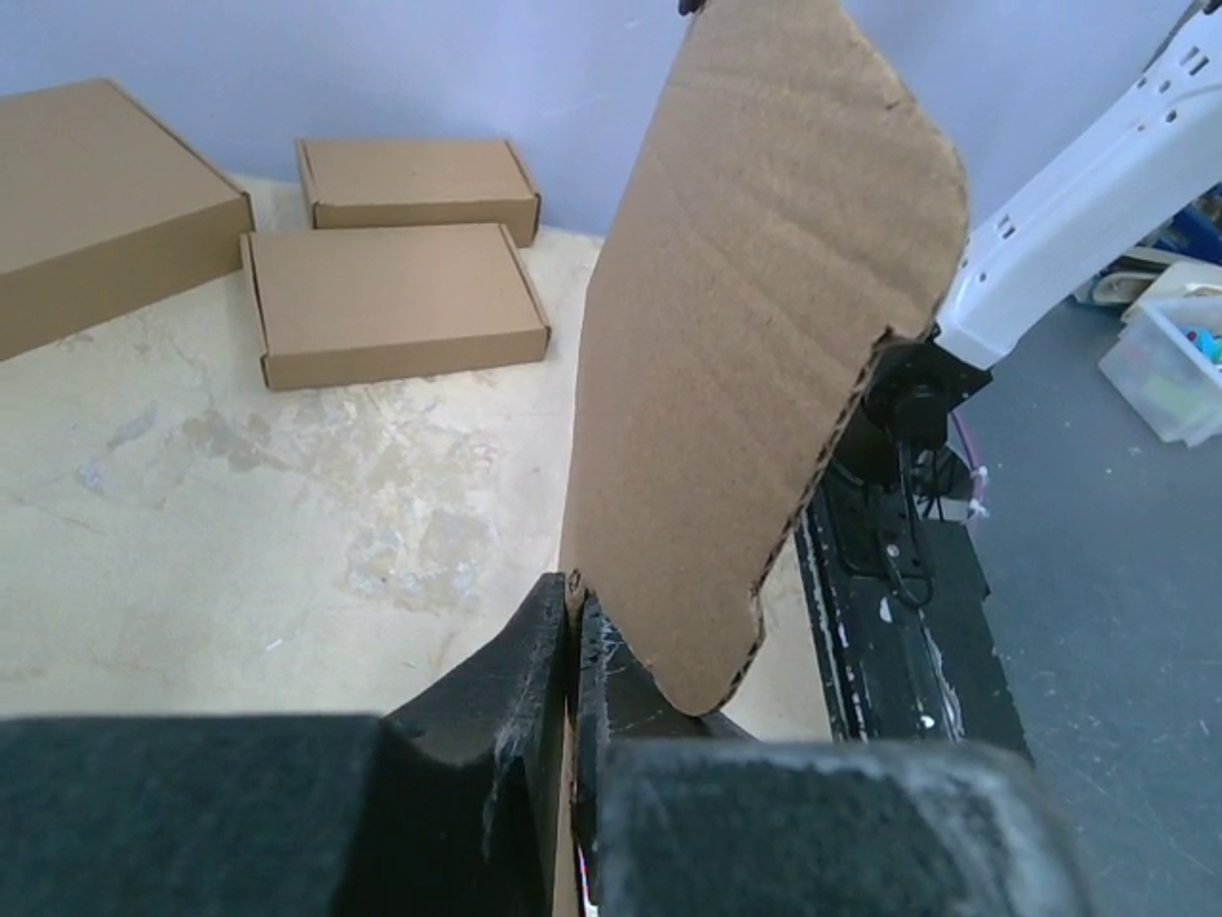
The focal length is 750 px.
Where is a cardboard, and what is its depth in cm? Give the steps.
Location: (791, 224)
Edge pixels: (626, 636), (865, 40)
Apparent size = √((865 - 626)² + (636 - 40)²) = 642 px
Real size ≈ 7.8 cm
Depth = focal length · real size / apparent size = 750 · 7.8 / 642 = 9.1 cm
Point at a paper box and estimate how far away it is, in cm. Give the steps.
Location: (358, 182)
Edge pixels: (304, 192), (537, 192)
Apparent size = 537 - 304 = 233 px
Real size ≈ 18.5 cm
Depth = focal length · real size / apparent size = 750 · 18.5 / 233 = 59.5 cm
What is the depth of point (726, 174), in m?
0.11
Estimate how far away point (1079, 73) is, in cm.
63.8
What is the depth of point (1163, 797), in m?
0.46
